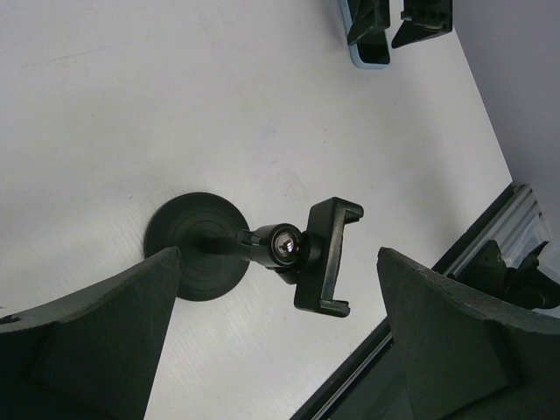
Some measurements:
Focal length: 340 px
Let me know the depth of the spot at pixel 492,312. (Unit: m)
0.077
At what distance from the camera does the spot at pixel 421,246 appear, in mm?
539
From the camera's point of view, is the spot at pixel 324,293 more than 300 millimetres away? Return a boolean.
false
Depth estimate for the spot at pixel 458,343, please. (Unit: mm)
80
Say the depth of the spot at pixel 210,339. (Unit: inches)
14.1
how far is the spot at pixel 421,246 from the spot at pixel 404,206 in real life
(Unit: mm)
71
